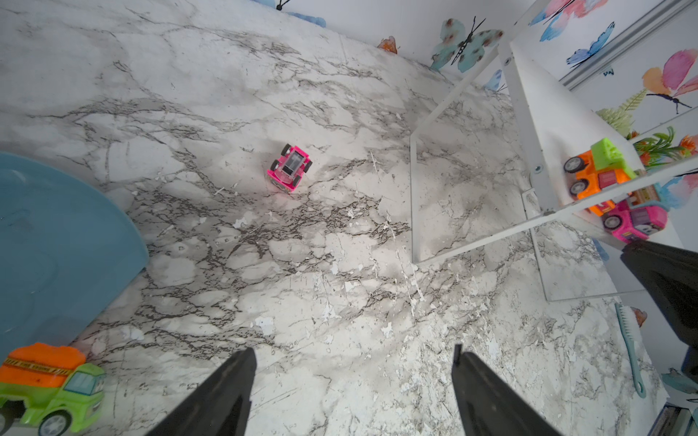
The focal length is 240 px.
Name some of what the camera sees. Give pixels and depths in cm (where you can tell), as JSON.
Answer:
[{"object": "blue dish", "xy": [56, 233]}, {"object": "small pink truck", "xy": [290, 168], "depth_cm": 24.0}, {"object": "orange drum", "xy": [49, 382]}]

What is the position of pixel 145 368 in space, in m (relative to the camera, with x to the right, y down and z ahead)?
(-0.142, 0.094, 0.167)

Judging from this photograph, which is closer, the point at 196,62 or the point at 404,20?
the point at 196,62

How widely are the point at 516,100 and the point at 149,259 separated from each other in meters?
0.336

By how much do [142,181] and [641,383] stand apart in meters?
0.818

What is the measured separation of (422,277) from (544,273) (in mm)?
285

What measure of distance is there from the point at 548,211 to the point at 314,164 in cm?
22.6

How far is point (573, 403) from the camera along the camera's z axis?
0.354 m

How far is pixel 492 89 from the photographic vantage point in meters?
0.607

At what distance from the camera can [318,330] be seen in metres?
0.227

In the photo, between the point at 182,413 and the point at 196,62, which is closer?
the point at 182,413

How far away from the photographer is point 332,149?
1.016ft

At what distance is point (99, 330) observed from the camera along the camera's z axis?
0.537 feet

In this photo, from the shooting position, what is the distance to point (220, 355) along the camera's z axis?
0.619ft

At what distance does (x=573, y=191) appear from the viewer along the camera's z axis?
188 mm

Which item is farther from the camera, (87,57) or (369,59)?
(369,59)

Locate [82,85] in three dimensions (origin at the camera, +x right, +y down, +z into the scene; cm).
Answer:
(-23.0, -10.9, 20.8)

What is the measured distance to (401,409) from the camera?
23.8 cm
